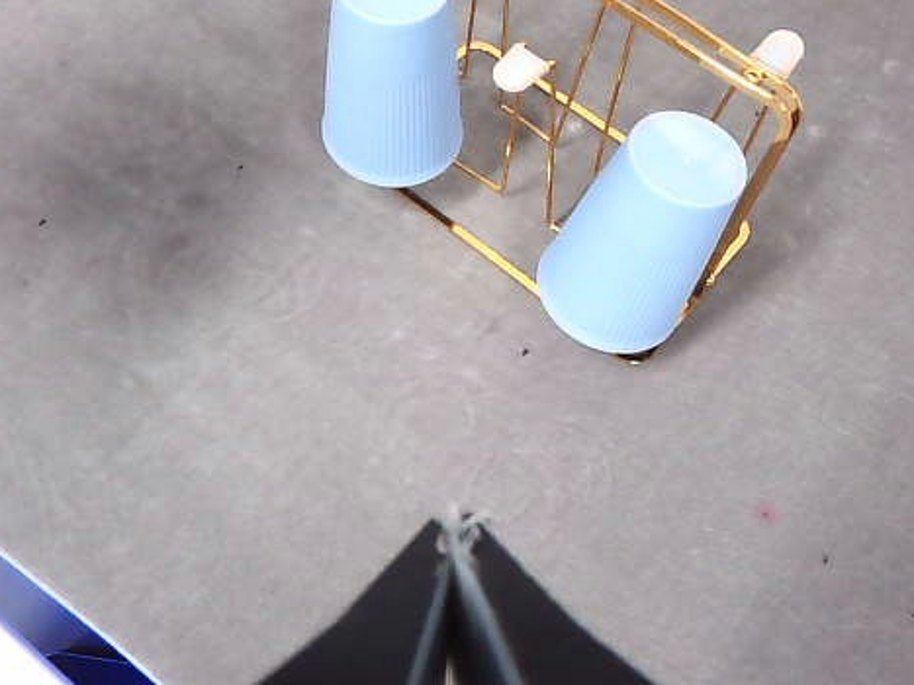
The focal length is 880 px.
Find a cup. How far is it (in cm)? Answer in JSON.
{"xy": [392, 128], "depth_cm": 45.0}
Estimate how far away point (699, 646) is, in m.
0.45
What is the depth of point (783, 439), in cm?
49.8
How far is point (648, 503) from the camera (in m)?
0.48
